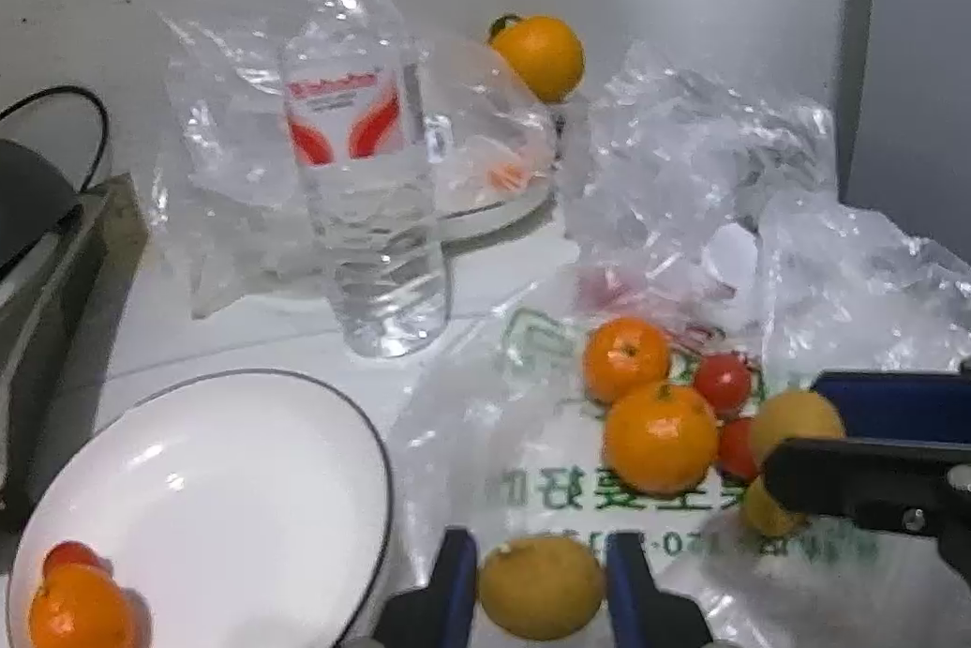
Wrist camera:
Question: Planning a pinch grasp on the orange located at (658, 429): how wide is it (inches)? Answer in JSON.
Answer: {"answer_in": 1.7}

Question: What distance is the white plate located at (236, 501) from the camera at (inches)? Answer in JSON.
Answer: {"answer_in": 8.6}

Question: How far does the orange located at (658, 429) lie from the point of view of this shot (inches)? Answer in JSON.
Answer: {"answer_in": 8.1}

